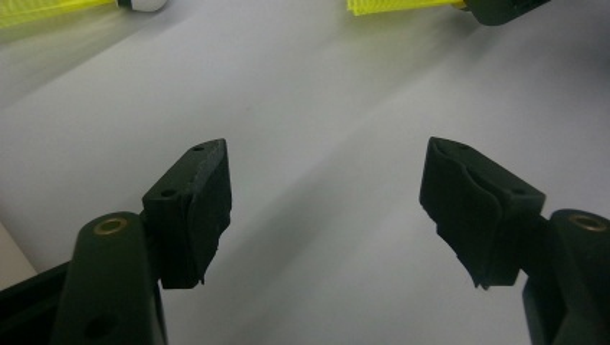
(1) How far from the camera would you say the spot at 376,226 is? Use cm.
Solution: 15.3 cm
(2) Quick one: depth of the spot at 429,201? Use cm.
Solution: 9.8 cm
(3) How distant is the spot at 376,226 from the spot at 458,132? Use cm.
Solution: 7.2 cm
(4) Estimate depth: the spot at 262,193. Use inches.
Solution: 5.9 in
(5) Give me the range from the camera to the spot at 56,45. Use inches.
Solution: 6.1 in
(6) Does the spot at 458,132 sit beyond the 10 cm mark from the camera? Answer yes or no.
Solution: yes
